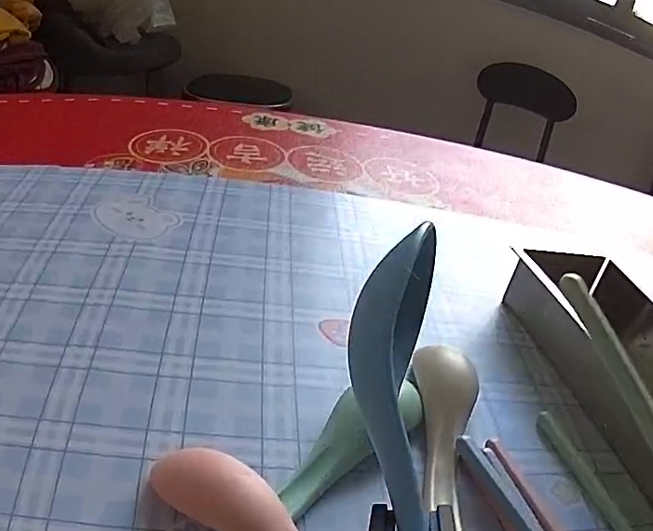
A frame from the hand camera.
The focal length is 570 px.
[request] Estimate the true distance between pixel [375, 488] and pixel [571, 19].
a) 0.7 metres b) 1.4 metres c) 2.8 metres d) 5.7 metres
[reply] b) 1.4 metres
[request] Which object, pixel [576, 200] or pixel [375, 488], has more distance to the camera?
a) pixel [375, 488] b) pixel [576, 200]
[reply] b) pixel [576, 200]
[request] what's the real distance pixel [576, 200] to pixel [574, 10]
a) 1.5 metres b) 0.7 metres c) 1.0 metres d) 0.5 metres
[reply] c) 1.0 metres
[request] How far is pixel [338, 114] from me, looking through this camera?
a) 0.8 metres b) 0.5 metres c) 1.4 metres
[reply] c) 1.4 metres
[request] How far does the camera sit from pixel [574, 10]?
a) 1.3 metres b) 2.9 metres
[reply] a) 1.3 metres
[request] Work out how far pixel [338, 114] is from pixel [482, 33].
a) 0.3 metres b) 0.6 metres c) 0.8 metres d) 0.4 metres
[reply] d) 0.4 metres
[request] If I'm looking through this camera, how far away is pixel [482, 33]?
a) 1.3 metres b) 0.7 metres
[reply] a) 1.3 metres
